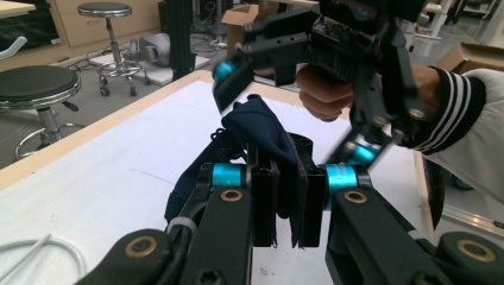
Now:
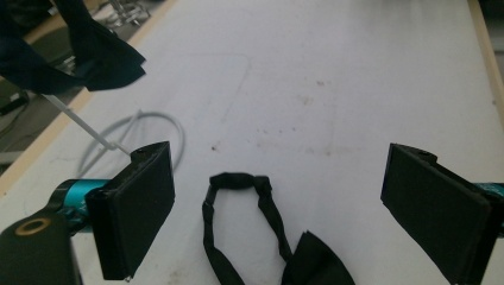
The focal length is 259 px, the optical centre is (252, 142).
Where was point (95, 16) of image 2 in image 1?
[94, 58]
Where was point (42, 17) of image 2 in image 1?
[43, 42]
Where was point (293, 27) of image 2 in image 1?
hidden
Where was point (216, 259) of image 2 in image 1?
out of view
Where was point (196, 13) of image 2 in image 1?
[172, 123]
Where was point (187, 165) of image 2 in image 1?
out of view
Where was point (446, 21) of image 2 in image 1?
hidden
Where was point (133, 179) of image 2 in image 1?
on the gripper
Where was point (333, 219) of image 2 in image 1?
out of view
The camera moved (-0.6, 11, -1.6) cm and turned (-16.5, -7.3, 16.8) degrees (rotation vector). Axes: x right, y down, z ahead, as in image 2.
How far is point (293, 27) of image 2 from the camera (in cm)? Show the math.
Match in image 1: hidden, so can't triangulate
Depth ≈ 39.0 cm
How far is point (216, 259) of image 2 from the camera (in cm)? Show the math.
Match in image 1: out of view, so can't triangulate
Depth ≈ 20.5 cm
